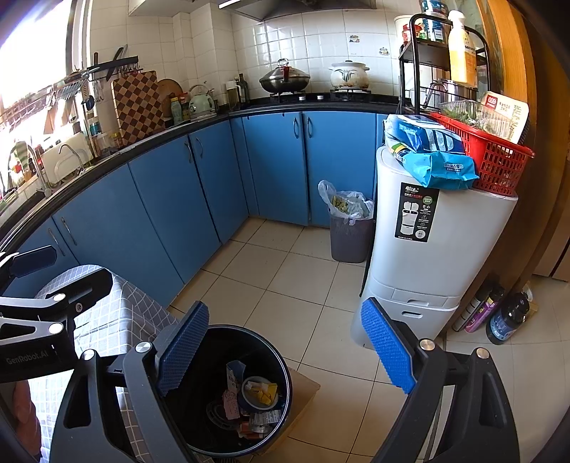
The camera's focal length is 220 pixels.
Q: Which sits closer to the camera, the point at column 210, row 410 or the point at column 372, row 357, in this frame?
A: the point at column 210, row 410
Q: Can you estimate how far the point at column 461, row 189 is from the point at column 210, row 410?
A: 68.8 cm
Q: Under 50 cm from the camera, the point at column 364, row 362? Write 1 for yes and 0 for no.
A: 0
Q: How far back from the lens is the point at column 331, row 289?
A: 105.0 cm
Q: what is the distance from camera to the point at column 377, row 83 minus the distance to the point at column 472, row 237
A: 75.3 cm
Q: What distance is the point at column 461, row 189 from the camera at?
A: 30.5 cm
